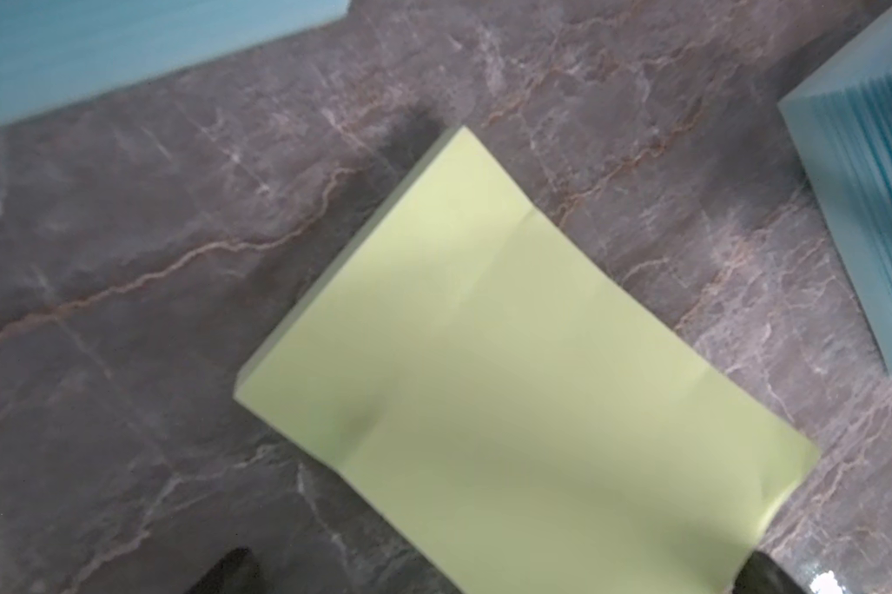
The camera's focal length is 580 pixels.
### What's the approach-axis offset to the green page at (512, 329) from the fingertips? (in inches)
0.6in

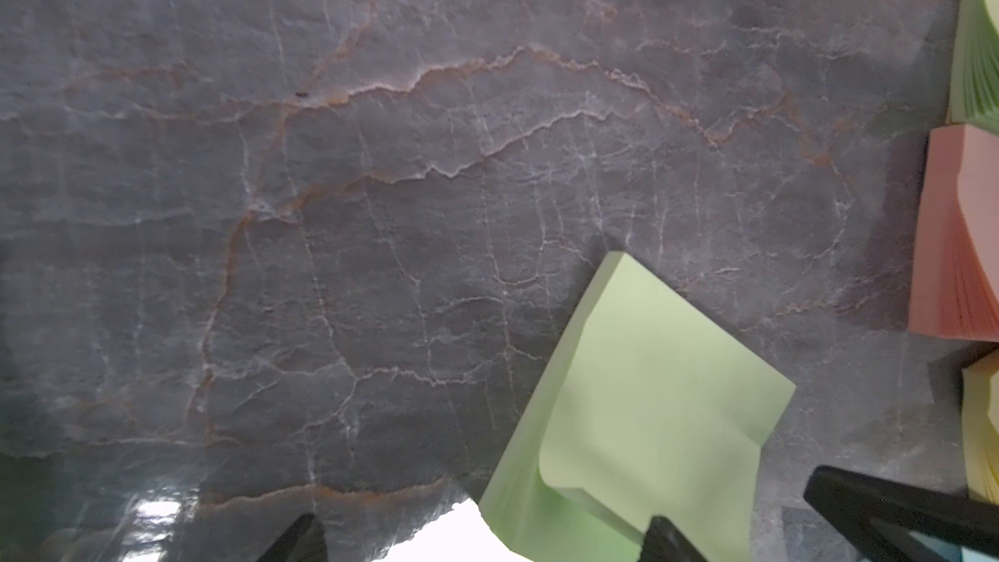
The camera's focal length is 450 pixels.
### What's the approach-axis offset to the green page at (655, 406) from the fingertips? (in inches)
1.4in

